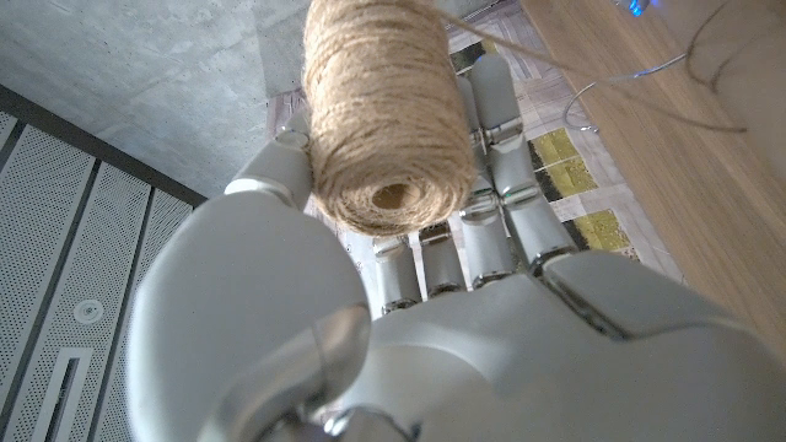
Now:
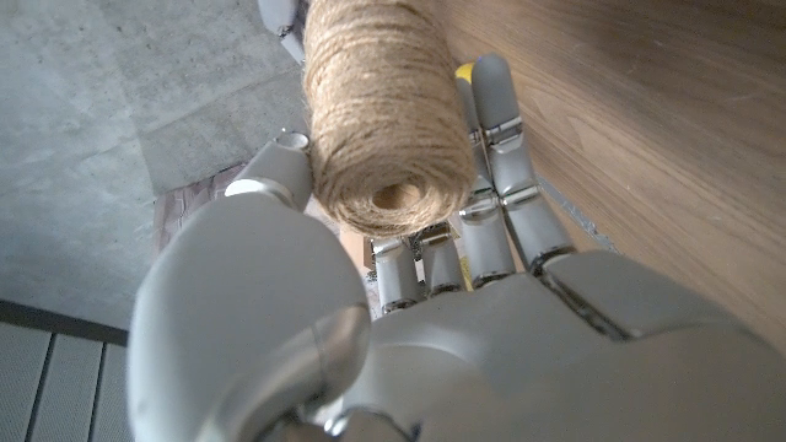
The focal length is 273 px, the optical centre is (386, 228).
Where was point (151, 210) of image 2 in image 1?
[264, 111]
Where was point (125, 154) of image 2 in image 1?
[246, 51]
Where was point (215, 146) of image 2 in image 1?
hidden
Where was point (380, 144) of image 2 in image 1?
moved
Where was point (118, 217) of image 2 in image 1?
[238, 116]
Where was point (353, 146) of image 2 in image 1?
moved
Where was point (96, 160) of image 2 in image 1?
[223, 55]
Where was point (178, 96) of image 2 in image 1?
out of view
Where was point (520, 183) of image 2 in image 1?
moved
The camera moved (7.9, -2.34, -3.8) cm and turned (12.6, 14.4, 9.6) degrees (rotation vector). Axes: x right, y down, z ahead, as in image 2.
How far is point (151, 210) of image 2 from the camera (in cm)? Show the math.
Match in image 1: (264, 111)
Lens distortion: small, but non-square pixels can throw off triangulation
Depth by eye ≈ 100.7 cm
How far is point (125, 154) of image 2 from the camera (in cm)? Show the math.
Match in image 1: (246, 51)
Lens distortion: small, but non-square pixels can throw off triangulation
Depth by eye ≈ 84.9 cm
